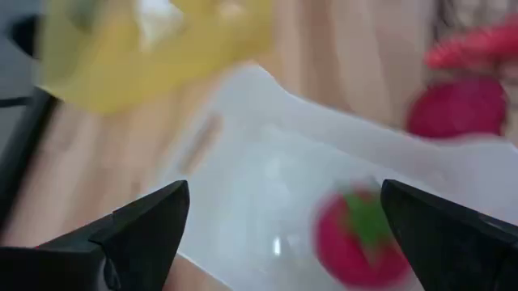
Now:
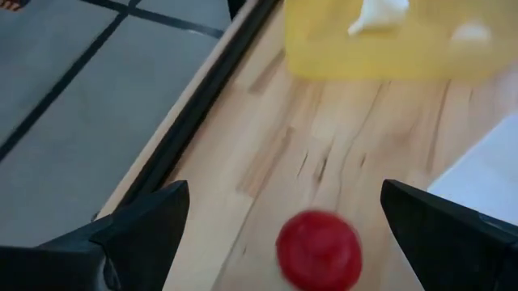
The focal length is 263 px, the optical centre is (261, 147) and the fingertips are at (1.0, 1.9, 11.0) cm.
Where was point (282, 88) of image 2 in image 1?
[92, 133]
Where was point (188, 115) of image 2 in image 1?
out of view
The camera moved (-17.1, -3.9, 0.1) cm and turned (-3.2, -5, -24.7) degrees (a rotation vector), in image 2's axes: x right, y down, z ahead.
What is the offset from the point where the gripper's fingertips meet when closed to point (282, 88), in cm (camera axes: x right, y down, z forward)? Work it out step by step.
In image 1: (92, 133)
Lens distortion: small
Corrected for the turn = (92, 133) rotated by (3.2, 5, 24.7) degrees = (144, 57)
Parallax in x = 144 − 282 = -138 px
Pixels from centre = 144 − 261 = -117 px
Depth = (focal length × move right − pixels from centre × move ahead) ÷ parallax = (263 × (-17.1) − (-117) × 0.1) ÷ (-138) = (-4497.3 − (-11.7)) ÷ (-138) = -4485.6 ÷ (-138) = 32.5 cm
Right of the camera = (x − centre x) × depth ÷ focal length = (282 − 261) × 32.5 ÷ 263 = 2.6 cm
Down from the camera = (y − centre y) × depth ÷ focal length = (88 − 147) × 32.5 ÷ 263 = -7.3 cm
From the fingertips = (right, down, depth) − fingertips = (2.6, -7.3, 32.5) − (1.0, 1.9, 11.0) = (1.6, -9.2, 21.5) cm
Is that point where the fingertips would close? no
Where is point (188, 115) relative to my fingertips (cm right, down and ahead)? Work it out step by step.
In image 1: out of view, so can't triangulate
Depth by eye ≈ 29.5 cm
Right of the camera = (x − centre x) × depth ÷ focal length = (188 − 261) × 29.5 ÷ 263 = -8.2 cm
Down from the camera = (y − centre y) × depth ÷ focal length = (115 − 147) × 29.5 ÷ 263 = -3.6 cm
From the fingertips = (right, down, depth) − fingertips = (-8.2, -3.6, 29.5) − (1.0, 1.9, 11.0) = (-9.2, -5.5, 18.5) cm
Is that point where the fingertips would close? no
